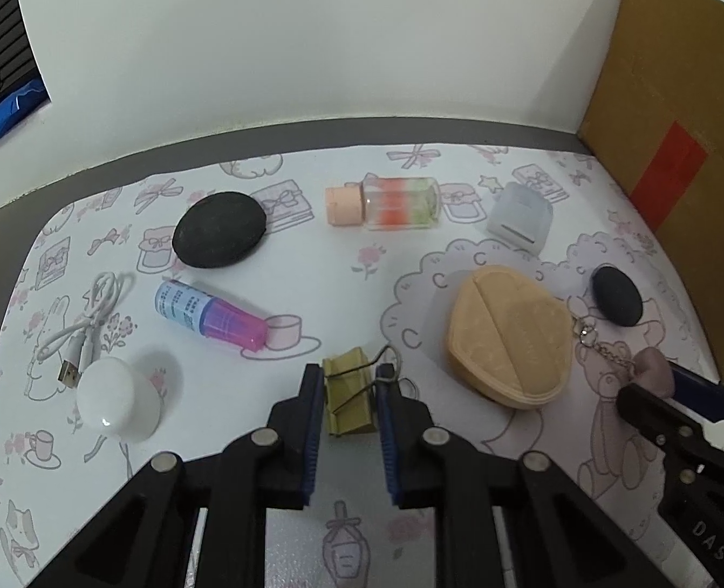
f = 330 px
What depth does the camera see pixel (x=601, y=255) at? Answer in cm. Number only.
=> 17.9
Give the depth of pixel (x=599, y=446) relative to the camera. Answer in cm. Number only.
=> 11.7
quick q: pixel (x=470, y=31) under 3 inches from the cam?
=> No.
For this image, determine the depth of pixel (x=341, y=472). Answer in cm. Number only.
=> 11.5
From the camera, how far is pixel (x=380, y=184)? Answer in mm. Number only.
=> 164
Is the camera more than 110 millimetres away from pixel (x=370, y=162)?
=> Yes.
